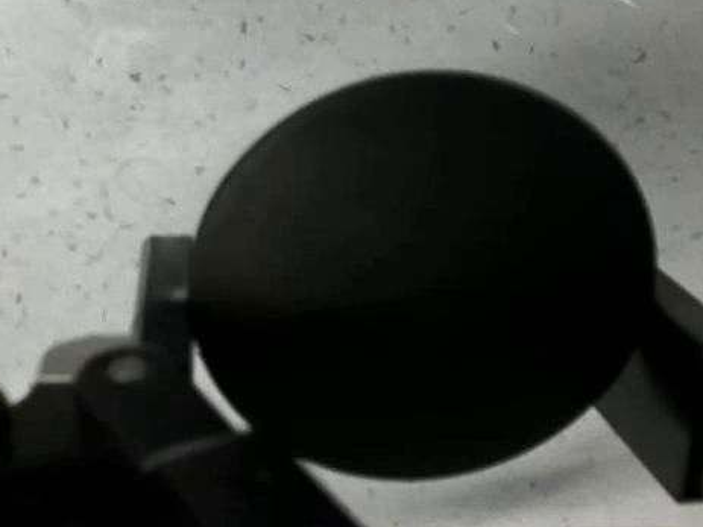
> depth from camera for the surface at (589, 61)
(A) 137 mm (B) 65 mm (C) 290 mm
C
> From where the camera stands, is the surface at (272, 196) or the surface at (9, 15) closer?
(A) the surface at (272, 196) (B) the surface at (9, 15)
A
> what depth is the surface at (67, 11) at
(A) 509 mm (B) 266 mm
B
> Measure how much further back the surface at (195, 208) is relative to the surface at (164, 439).
(A) 404 mm (B) 188 mm (C) 88 mm (D) 866 mm
B
> How much distance separates the camera from the surface at (17, 467)?
(A) 526 mm (B) 51 mm (C) 112 mm (D) 242 mm
C
> how far away is the surface at (272, 196) from the surface at (195, 208)
(A) 79 mm (B) 156 mm (C) 306 mm (D) 602 mm
B
